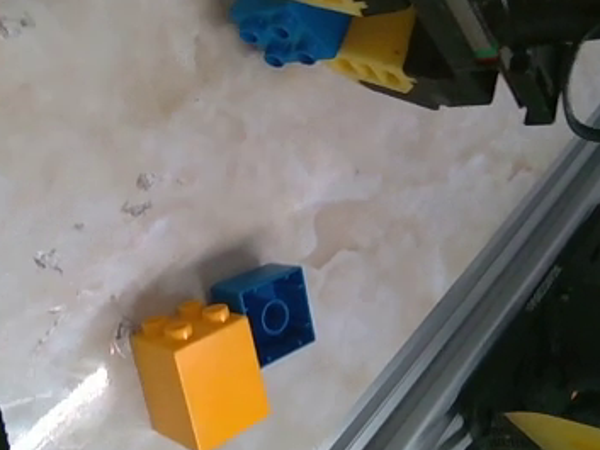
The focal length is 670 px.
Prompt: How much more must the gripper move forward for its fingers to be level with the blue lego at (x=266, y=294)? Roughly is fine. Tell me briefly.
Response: Roughly 14 centimetres ahead of the tips.

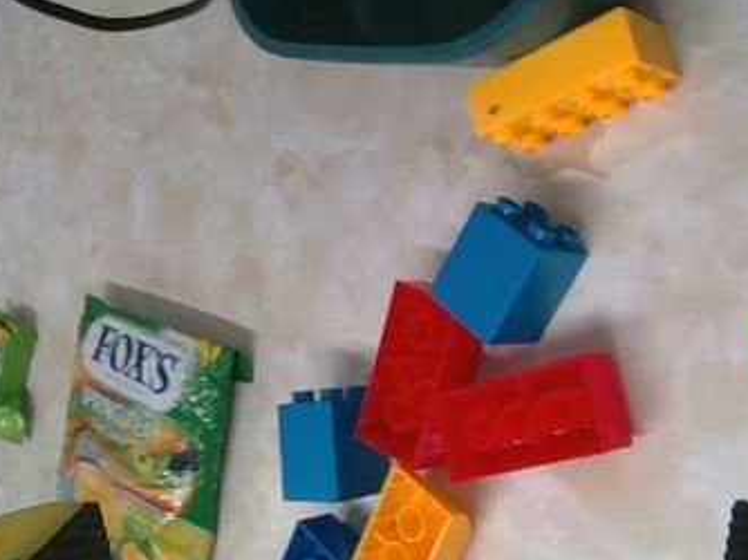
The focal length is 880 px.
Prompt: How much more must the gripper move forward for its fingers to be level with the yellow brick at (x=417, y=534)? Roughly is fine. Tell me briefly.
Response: Roughly 17 centimetres ahead of the tips.

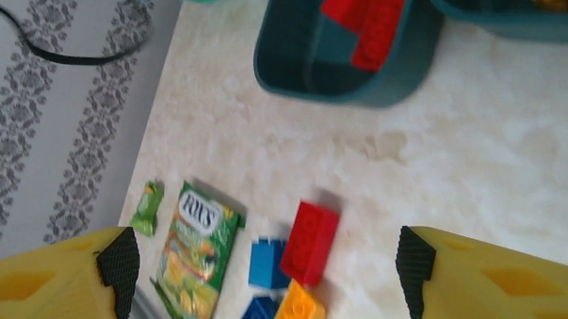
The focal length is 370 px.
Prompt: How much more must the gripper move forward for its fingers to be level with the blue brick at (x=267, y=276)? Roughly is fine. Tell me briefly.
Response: Roughly 16 centimetres ahead of the tips.

